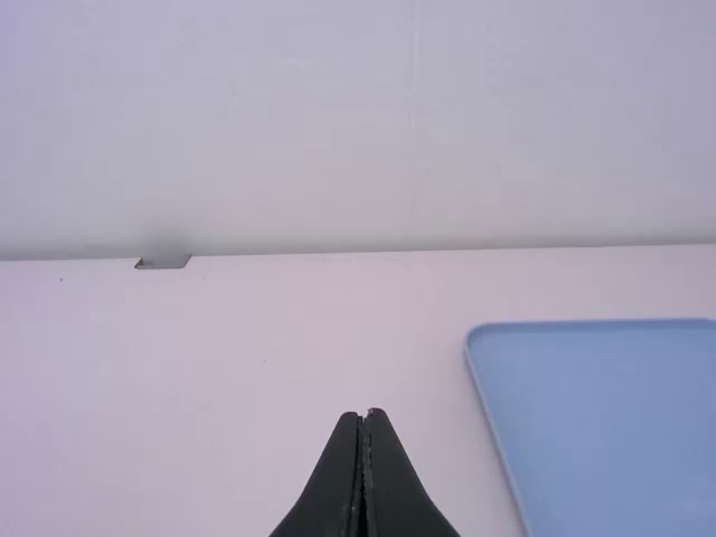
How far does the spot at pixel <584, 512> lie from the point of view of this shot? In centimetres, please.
It's about 26.5 centimetres away.
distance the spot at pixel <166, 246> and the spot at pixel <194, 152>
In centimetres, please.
Estimated: 14.1 centimetres.
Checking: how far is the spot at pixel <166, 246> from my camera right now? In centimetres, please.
59.3 centimetres.
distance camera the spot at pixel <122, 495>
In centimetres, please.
Approximately 28.9 centimetres.
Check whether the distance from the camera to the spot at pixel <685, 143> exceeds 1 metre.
No
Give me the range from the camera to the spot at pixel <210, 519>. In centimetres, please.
Looks like 27.5 centimetres.
